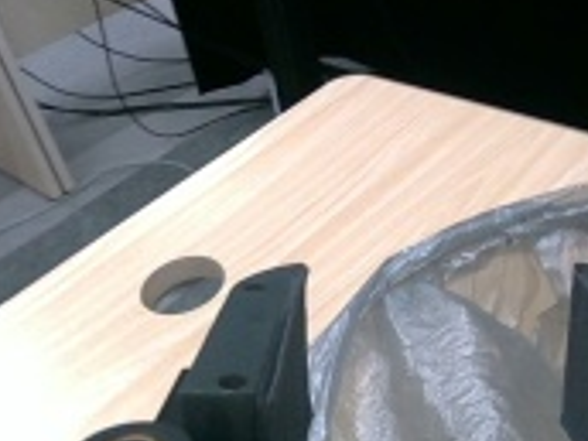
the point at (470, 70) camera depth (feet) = 4.5
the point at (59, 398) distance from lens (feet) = 1.3
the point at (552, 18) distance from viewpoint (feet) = 3.9
